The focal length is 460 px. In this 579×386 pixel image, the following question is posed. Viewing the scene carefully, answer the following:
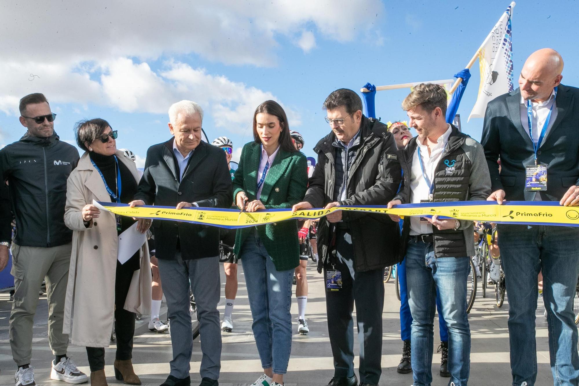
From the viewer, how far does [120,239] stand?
384 cm

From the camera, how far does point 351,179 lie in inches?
138

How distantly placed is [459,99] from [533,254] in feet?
7.28

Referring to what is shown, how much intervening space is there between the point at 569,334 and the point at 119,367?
3380 mm

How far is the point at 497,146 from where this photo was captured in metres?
3.35

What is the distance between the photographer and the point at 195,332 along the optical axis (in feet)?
17.4

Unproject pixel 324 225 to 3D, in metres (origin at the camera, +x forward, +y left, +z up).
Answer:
(3.58, -0.27, -0.25)

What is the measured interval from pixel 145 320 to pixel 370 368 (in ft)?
13.2

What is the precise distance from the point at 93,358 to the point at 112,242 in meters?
0.91

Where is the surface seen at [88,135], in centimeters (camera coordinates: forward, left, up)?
(386, 167, 48)

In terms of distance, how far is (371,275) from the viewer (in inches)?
134

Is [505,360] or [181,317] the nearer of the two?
[181,317]

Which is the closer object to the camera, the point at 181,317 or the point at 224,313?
the point at 181,317

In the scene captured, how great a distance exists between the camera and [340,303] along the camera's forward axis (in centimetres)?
359

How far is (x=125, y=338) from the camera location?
3.89 m

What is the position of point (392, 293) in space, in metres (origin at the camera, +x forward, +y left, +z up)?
(8.71, -1.94, -1.88)

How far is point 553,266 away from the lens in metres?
3.03

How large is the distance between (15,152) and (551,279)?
438 centimetres

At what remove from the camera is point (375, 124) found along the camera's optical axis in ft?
11.9

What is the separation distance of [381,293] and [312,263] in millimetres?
13858

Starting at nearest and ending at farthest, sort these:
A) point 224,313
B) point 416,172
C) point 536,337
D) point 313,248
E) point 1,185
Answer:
1. point 416,172
2. point 1,185
3. point 536,337
4. point 224,313
5. point 313,248

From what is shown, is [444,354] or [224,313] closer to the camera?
[444,354]

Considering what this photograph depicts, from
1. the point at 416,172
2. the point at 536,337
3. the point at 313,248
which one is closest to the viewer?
the point at 416,172
